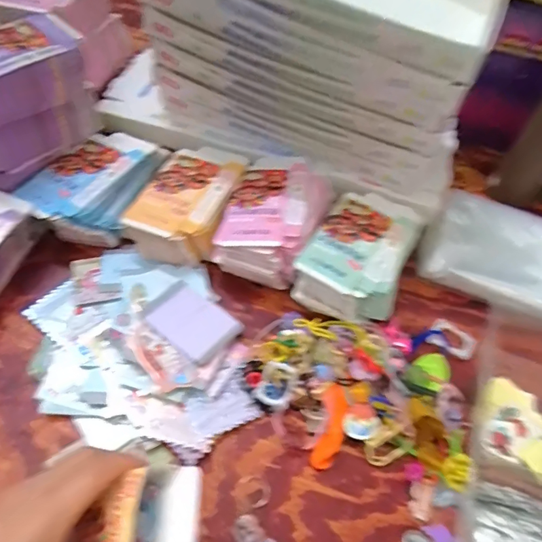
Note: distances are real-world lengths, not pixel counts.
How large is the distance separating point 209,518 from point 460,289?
0.355 m

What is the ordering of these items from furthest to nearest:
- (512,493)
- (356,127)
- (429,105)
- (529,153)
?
1. (529,153)
2. (356,127)
3. (429,105)
4. (512,493)

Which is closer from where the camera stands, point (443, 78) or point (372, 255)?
point (443, 78)

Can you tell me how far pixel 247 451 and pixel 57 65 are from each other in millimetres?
425

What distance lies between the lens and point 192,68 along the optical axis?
539 mm

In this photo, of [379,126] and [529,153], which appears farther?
[529,153]

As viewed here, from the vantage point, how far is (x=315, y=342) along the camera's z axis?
1.479ft

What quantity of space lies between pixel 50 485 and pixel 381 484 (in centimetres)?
27.1

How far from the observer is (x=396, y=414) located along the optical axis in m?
0.422

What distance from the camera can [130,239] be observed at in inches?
21.04

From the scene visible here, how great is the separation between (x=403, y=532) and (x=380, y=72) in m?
0.411

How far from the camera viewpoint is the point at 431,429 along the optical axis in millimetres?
407

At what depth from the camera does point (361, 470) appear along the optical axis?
0.419 meters

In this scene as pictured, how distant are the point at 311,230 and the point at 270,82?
168 millimetres

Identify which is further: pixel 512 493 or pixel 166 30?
pixel 166 30

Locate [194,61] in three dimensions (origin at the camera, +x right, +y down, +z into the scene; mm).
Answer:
(-88, -239, 527)

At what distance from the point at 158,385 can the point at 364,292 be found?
0.218 m

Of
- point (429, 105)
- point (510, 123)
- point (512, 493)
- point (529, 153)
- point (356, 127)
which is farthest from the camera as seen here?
point (510, 123)

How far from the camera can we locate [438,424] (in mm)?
403

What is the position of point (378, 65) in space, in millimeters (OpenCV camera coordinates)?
(99, -191, 430)

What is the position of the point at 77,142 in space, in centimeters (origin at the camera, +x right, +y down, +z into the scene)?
(-23.0, -15.3, 55.0)

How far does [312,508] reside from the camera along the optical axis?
0.397m

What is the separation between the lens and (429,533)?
38.7 centimetres
